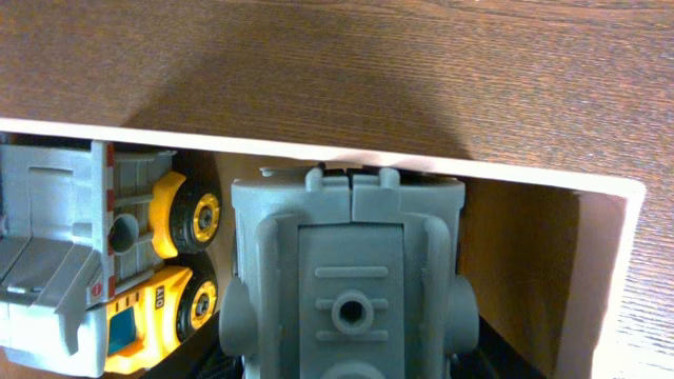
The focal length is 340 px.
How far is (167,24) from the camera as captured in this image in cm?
17.0

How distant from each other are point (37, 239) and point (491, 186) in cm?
17.7

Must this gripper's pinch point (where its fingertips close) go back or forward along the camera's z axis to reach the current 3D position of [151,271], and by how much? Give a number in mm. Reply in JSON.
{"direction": "forward", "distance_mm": 39}

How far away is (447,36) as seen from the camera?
151 mm

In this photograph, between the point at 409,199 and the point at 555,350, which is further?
the point at 555,350

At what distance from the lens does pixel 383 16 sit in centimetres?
15.4

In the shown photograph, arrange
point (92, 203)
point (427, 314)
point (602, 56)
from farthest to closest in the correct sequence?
point (602, 56) → point (92, 203) → point (427, 314)

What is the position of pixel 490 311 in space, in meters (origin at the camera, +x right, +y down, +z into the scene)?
(0.073, 0.058, 0.159)

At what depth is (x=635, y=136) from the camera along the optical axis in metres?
0.14

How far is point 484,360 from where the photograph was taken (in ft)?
0.20

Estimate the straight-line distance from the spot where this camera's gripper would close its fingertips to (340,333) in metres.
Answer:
0.03

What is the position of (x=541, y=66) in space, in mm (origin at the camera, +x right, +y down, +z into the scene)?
(90, -52, 146)

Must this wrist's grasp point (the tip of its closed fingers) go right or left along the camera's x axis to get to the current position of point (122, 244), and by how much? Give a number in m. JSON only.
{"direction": "left", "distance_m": 0.077}

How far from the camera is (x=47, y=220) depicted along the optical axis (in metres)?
0.12

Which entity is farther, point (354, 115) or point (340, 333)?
point (354, 115)

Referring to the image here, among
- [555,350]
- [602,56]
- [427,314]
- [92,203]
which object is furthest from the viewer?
[555,350]

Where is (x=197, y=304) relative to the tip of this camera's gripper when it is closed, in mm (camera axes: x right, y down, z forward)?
(-61, 17, 57)

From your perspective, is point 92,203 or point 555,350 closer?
point 92,203

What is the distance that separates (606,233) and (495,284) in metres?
0.05

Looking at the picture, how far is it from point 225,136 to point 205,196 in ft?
0.11

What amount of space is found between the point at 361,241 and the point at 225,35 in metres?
0.14

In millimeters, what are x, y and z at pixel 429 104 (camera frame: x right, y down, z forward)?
(43, -38, 155)

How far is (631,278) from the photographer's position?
0.15 m

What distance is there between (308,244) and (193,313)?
0.358 ft

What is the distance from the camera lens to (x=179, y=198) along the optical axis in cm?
14.4

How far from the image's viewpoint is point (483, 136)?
153mm

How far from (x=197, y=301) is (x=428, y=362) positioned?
119mm
